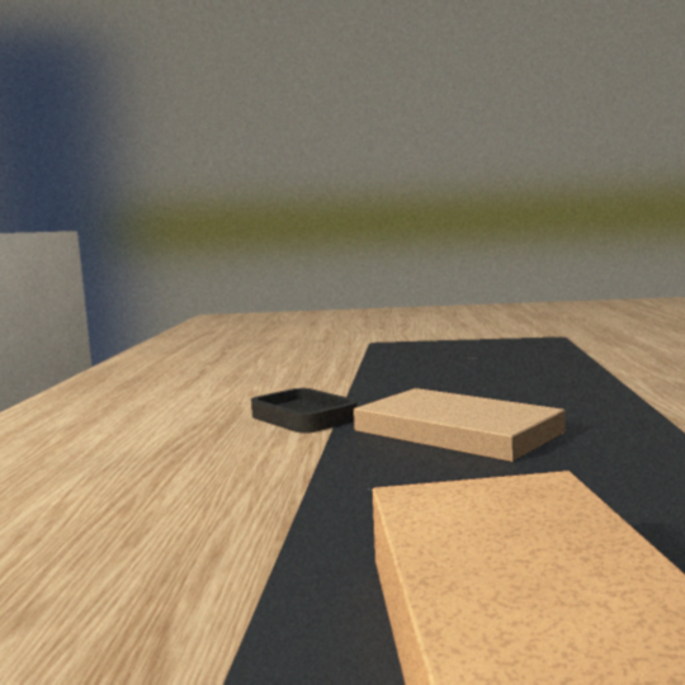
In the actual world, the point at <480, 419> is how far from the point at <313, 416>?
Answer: 108 mm
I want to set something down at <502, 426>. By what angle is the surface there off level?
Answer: 1 degree
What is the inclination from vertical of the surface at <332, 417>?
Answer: 0 degrees
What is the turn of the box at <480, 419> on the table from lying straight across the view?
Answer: 43 degrees
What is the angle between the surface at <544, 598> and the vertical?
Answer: 90 degrees
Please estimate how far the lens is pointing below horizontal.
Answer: 9 degrees
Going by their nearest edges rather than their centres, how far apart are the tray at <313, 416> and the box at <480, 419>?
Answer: 15 mm
